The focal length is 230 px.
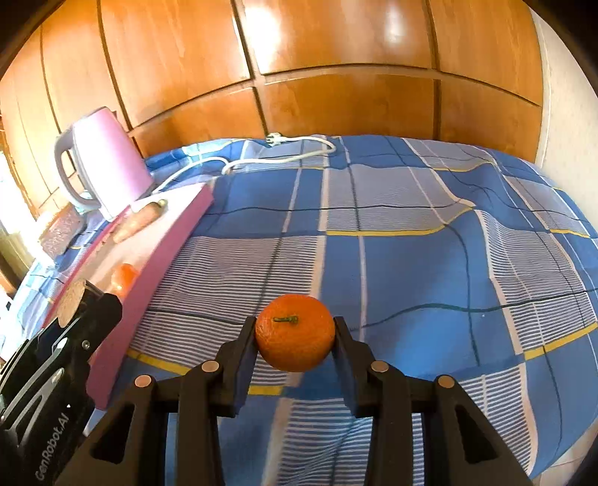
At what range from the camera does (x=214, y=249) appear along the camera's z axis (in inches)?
9.38

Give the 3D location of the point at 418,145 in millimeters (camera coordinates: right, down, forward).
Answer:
(243, -226, 361)

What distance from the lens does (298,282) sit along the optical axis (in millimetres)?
190

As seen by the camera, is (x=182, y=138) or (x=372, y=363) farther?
(x=182, y=138)

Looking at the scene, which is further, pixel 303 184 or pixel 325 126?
pixel 325 126

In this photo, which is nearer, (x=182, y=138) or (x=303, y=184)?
(x=303, y=184)

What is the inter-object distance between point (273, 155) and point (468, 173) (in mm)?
344

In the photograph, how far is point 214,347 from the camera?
6.07 inches

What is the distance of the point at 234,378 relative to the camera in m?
0.072

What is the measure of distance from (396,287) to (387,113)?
422 millimetres

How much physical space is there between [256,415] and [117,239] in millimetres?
340

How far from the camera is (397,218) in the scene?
0.750 feet

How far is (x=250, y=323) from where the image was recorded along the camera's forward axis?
110mm

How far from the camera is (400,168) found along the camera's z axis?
1.006 feet

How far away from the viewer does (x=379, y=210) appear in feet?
0.802

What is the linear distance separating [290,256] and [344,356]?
13.7 centimetres

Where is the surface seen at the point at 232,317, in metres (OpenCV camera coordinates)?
(-0.048, 0.044, 0.172)

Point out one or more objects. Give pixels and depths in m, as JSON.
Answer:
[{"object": "tangerine", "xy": [295, 332], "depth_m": 0.096}, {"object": "blue checked cloth", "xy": [411, 243], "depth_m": 0.199}]
